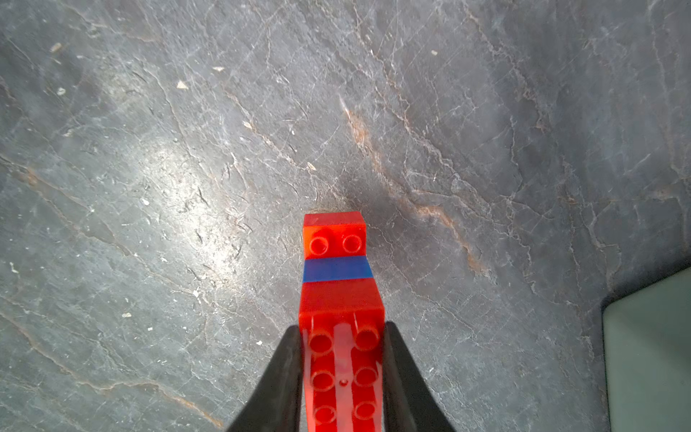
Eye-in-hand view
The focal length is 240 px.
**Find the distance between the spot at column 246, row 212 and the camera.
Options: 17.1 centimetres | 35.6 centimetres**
17.1 centimetres

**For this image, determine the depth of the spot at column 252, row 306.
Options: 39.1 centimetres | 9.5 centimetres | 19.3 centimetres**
19.3 centimetres

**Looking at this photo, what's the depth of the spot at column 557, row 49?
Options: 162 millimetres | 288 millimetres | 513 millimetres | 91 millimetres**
162 millimetres

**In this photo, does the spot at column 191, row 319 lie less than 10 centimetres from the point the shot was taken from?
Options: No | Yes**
No

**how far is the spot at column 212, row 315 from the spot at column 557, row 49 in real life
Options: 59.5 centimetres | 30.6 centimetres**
30.6 centimetres

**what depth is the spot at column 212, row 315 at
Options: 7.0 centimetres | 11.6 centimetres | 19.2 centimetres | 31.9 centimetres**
19.2 centimetres

